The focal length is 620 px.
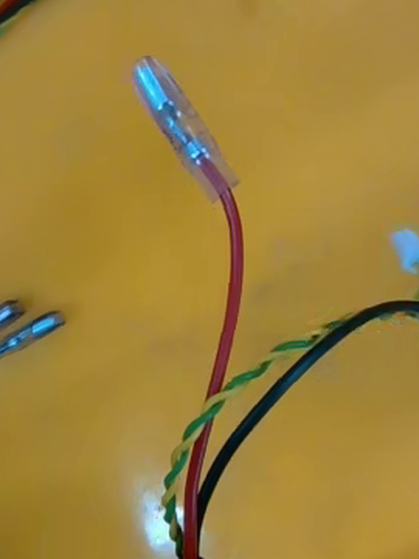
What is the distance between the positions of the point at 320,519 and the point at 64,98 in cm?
16.0

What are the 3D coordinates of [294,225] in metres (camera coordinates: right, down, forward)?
(0.024, -0.015, 0.174)

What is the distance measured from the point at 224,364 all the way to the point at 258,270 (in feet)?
0.098

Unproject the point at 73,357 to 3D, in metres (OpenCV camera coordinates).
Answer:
(-0.040, 0.023, 0.182)

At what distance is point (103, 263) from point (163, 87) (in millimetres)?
51

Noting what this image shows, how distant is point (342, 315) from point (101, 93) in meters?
0.094

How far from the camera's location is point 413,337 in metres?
0.190

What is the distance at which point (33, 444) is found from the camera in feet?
0.626

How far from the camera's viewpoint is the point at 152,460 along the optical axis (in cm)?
19.7

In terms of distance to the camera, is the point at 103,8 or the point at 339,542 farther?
the point at 339,542

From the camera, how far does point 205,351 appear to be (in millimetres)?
185

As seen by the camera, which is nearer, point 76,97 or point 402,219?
point 76,97

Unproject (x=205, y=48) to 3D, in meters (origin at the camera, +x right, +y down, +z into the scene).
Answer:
(-0.001, -0.058, 0.155)

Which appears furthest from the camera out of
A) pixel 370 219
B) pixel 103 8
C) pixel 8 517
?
pixel 8 517

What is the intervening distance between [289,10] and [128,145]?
0.174ft

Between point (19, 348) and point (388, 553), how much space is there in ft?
0.492

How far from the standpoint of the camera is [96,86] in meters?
0.156

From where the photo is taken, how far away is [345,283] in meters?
0.182

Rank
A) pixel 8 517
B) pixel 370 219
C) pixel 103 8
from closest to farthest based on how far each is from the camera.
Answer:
pixel 103 8 < pixel 370 219 < pixel 8 517

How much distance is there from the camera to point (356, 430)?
0.200m

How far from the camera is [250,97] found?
0.161 m

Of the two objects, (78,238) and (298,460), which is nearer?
(78,238)

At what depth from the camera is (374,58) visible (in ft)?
0.526
